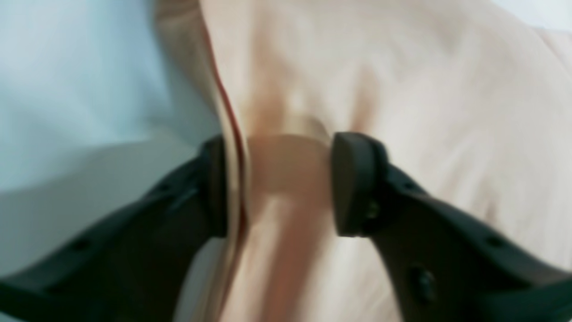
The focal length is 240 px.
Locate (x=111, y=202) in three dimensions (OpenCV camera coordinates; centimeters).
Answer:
(-7.7, 1.7, 10.4)

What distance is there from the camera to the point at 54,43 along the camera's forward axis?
98 mm

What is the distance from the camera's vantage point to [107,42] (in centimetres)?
10.3

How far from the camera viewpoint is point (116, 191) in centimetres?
10.4

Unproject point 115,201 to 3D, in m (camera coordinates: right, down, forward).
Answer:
(-0.075, 0.016, 0.104)

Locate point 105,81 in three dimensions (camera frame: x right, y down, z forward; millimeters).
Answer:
(-80, -35, 103)

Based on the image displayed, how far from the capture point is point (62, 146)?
99 millimetres

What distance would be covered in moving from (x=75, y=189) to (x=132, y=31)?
0.235 feet

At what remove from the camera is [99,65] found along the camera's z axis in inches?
4.03

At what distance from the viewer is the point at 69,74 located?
9.9 centimetres

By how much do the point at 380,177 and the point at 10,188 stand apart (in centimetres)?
14.4

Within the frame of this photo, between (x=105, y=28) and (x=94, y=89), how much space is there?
0.087ft

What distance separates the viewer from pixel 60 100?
9.9cm

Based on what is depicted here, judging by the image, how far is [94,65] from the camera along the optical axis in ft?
0.334

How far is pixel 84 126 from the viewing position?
10.1cm

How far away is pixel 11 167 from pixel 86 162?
2.6 cm
